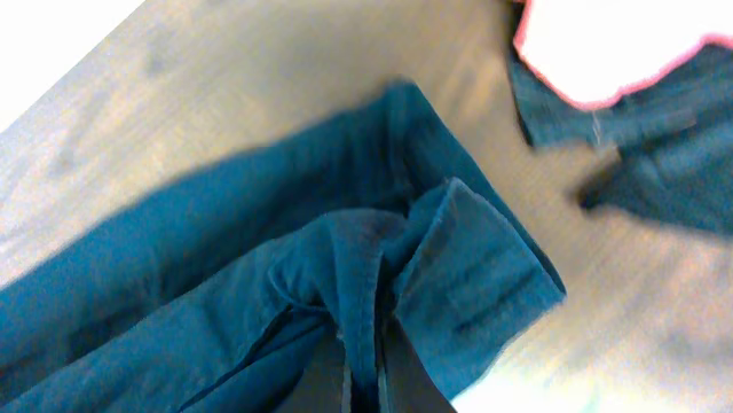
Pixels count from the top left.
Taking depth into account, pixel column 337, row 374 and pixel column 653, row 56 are 10 inches apart.
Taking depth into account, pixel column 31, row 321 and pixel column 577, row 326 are 17 inches apart.
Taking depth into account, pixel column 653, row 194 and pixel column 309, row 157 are 9 inches apart.
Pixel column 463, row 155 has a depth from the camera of 10 inches.
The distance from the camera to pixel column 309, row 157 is 11 inches.
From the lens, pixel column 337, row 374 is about 3 inches away.
